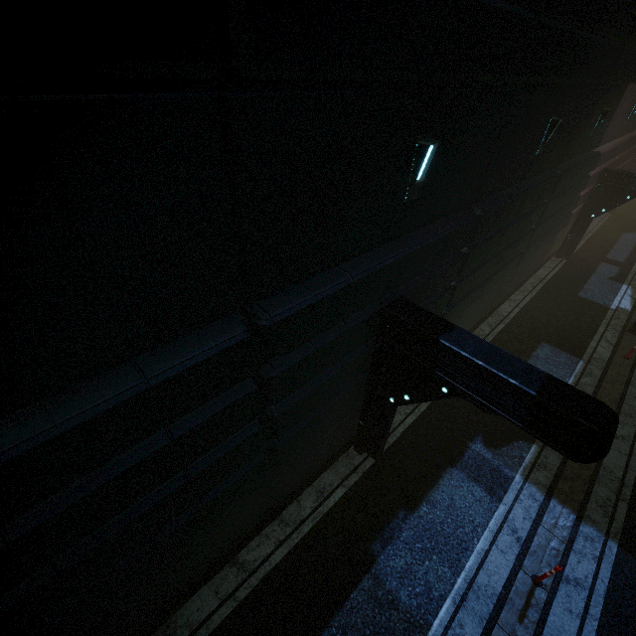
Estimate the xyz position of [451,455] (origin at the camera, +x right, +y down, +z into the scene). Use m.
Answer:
(3.73, 3.84, 8.87)

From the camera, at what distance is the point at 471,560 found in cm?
697

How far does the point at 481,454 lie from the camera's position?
8922 millimetres

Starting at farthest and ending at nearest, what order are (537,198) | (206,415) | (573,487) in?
(537,198) → (573,487) → (206,415)

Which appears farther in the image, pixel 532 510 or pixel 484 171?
pixel 532 510

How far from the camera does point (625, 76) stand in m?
10.1

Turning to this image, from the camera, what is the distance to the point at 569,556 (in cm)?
713

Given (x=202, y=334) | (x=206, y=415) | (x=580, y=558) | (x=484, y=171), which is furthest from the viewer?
(x=580, y=558)

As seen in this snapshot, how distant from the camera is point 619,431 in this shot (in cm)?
970

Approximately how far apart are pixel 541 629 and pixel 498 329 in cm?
962

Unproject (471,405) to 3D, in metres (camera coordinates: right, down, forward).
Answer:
(4.93, 2.82, 10.21)

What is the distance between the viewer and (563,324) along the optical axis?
13766 millimetres

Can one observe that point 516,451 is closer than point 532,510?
No

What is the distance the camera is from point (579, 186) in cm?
1375

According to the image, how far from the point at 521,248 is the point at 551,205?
6.27ft

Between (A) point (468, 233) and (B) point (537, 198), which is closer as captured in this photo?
(A) point (468, 233)

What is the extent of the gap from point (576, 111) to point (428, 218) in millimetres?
7411

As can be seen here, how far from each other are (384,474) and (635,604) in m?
5.39

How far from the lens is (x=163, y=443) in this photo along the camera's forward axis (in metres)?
3.64

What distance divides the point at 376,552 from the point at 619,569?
532 centimetres

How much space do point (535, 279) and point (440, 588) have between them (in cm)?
1543

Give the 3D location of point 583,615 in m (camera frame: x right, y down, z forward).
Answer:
(5.30, 5.93, 6.34)

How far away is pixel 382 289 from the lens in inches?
218
